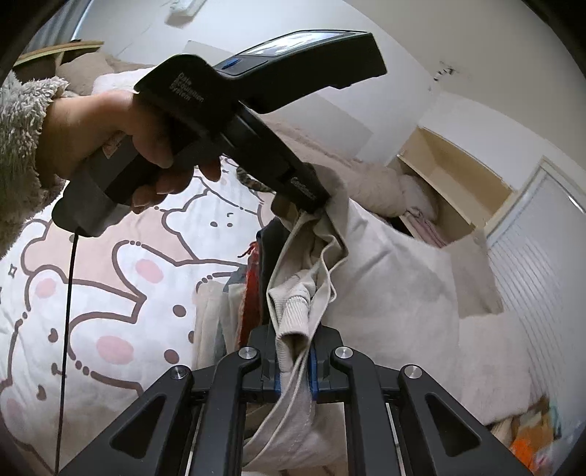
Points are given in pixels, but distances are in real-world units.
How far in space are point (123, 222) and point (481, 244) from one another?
1199 mm

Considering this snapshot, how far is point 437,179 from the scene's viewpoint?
1313mm

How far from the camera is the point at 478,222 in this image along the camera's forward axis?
1.002 m

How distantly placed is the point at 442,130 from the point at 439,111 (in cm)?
15.8

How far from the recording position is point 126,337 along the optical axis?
265 mm

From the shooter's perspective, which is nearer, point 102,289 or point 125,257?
point 102,289

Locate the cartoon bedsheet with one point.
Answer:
[110,293]

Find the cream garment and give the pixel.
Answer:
(385, 286)

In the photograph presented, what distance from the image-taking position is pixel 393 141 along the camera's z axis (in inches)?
47.57

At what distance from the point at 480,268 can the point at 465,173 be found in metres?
0.817

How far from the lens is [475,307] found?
618 millimetres

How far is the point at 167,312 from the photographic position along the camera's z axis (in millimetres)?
340

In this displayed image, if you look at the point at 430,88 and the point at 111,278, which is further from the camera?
the point at 430,88

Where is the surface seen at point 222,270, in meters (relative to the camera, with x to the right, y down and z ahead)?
(-0.156, 0.042, 0.469)

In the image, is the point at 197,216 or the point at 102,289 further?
the point at 197,216

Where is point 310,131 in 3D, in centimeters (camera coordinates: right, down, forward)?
(8.5, -65.5, 111.4)

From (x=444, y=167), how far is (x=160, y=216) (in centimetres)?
167.4

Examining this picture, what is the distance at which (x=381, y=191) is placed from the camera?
1.098 meters

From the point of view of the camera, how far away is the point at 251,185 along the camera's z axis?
2.450ft
